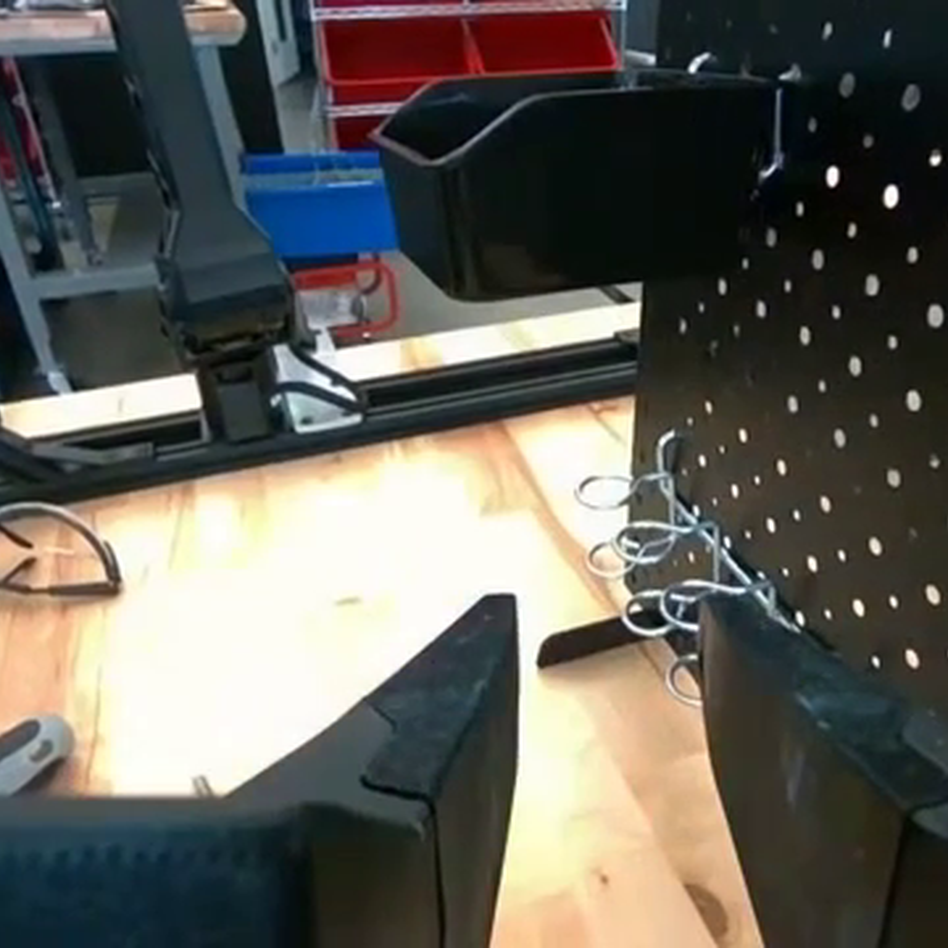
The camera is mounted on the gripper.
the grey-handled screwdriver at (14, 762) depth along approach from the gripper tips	20.7 cm
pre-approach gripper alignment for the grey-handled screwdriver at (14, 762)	left by 23.8 cm, then down by 19.1 cm
